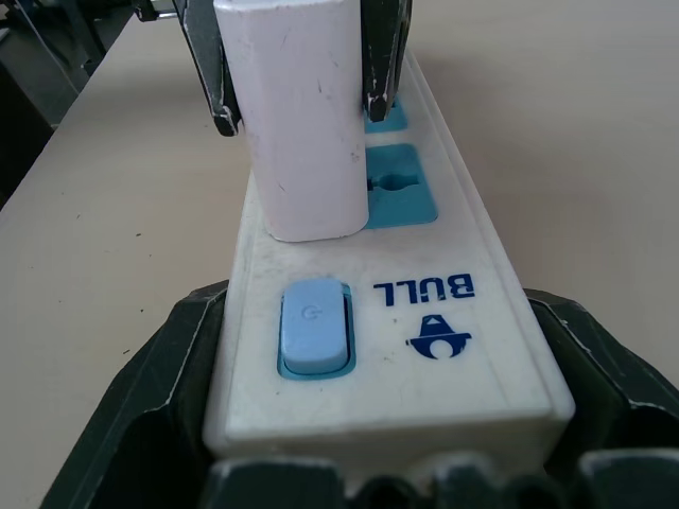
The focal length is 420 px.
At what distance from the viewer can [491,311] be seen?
73 mm

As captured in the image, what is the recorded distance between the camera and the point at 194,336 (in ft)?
0.224

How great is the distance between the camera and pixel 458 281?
0.078 meters

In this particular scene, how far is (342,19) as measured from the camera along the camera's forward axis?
6.6 cm

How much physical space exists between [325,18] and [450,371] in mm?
59

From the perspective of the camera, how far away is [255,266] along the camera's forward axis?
0.281ft

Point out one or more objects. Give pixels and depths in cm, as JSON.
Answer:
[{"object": "strip", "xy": [424, 308], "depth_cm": 7.5}, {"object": "white charger", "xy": [302, 117], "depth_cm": 7.3}]

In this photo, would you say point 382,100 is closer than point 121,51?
Yes

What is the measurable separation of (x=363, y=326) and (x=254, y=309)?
0.020 meters

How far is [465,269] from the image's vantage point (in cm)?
8.0

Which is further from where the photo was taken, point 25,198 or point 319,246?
point 25,198

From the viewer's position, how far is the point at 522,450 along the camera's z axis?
0.067 meters

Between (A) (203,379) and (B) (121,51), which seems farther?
(B) (121,51)

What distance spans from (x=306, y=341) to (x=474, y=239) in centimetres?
4.1

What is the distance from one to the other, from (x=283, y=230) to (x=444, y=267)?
0.033 m

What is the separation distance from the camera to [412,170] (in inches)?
4.12

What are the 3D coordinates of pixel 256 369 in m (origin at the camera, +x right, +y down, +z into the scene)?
(-0.013, 0.019, 0.069)

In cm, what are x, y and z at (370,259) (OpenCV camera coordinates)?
(0.7, 0.1, 8.4)
